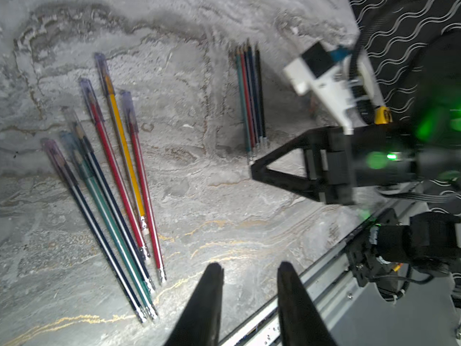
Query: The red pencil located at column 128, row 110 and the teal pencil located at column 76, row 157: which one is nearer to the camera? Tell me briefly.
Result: Should be the teal pencil.
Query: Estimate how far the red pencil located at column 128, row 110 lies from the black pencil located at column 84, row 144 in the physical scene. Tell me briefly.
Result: Just about 2.3 inches.
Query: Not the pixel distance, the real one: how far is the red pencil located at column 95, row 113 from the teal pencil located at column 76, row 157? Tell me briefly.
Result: ~1.9 inches
